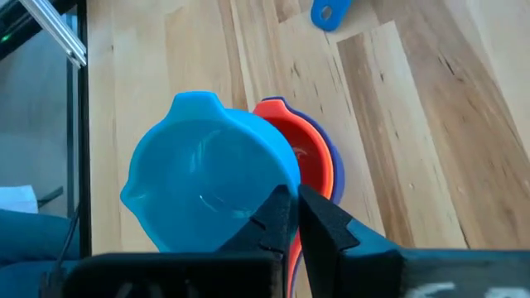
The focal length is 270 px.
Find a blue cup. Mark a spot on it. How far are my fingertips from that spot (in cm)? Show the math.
Where the fingertips would meet: pixel (296, 195), depth ≈ 10.9 cm
Blue cup: pixel (214, 158), depth ≈ 13.1 cm
Forward = object depth - fingertip depth = 13.1 - 10.9 = 2.2 cm
Right of the fingertips ≈ -3.8 cm
Down from the fingertips ≈ -1.4 cm
Straight-line distance = sqrt(forward^2 + right^2 + down^2) = sqrt(2.2^2 + (-3.8)^2 + (-1.4)^2) = 4.6 cm
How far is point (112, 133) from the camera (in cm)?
32.0
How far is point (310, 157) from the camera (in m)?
0.155
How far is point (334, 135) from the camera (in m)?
0.207
